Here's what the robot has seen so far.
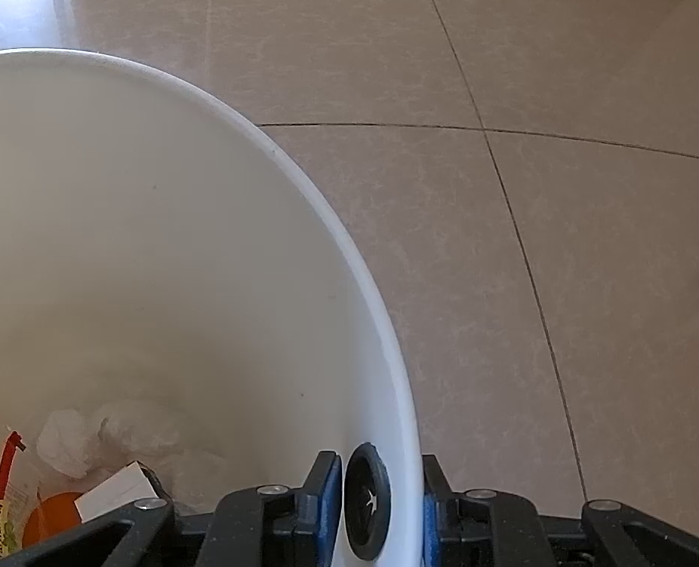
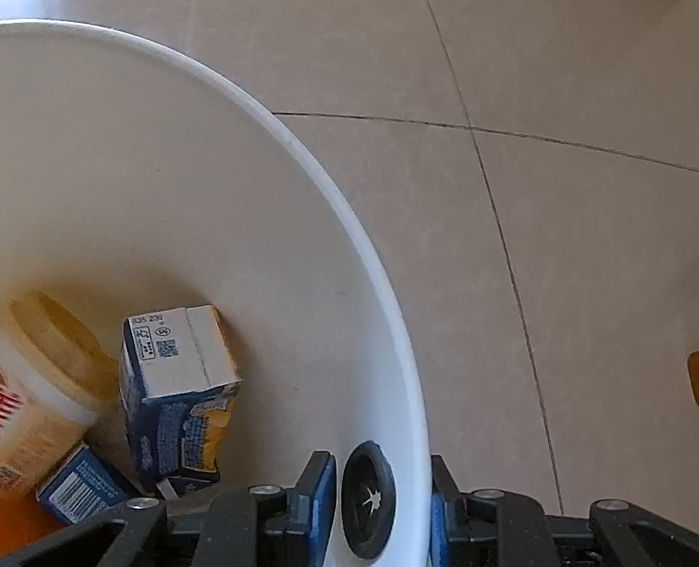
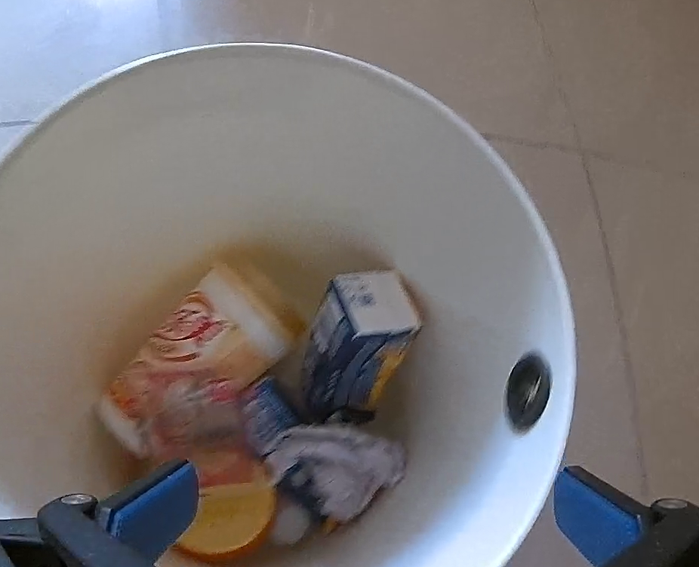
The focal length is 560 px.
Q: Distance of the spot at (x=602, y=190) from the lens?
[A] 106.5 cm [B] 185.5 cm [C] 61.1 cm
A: C
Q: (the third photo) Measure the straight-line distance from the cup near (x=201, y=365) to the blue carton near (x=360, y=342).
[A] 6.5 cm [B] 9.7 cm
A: B
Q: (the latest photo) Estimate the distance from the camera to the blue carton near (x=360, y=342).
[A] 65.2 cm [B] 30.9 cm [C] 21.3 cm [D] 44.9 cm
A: B
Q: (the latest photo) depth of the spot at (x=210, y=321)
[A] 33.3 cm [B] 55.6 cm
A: A
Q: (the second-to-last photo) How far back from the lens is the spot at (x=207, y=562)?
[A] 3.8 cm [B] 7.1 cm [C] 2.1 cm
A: B
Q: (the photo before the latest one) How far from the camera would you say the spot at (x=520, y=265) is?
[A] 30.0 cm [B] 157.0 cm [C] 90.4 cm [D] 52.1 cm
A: D
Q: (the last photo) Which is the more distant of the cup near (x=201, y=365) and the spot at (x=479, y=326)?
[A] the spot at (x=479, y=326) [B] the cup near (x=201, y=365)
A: B
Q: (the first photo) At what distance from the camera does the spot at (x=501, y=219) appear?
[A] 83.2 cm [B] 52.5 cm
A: B
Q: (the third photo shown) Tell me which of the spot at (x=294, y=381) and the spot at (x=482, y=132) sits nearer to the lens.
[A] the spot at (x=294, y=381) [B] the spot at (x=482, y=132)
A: A
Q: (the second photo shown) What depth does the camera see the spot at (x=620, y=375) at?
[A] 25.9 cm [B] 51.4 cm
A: B
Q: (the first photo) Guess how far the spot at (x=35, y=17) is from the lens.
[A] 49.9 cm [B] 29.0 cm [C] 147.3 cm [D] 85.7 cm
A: A
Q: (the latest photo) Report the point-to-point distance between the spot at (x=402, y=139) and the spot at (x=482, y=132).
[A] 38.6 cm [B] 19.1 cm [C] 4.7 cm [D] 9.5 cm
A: A
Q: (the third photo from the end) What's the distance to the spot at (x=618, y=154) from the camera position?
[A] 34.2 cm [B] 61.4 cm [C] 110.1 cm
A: B
